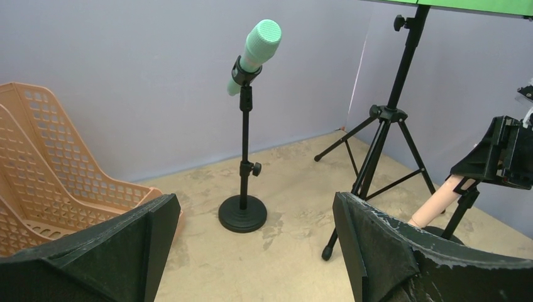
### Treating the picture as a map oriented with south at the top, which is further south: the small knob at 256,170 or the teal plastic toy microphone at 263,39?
the teal plastic toy microphone

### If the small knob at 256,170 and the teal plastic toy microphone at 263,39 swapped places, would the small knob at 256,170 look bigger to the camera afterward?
yes

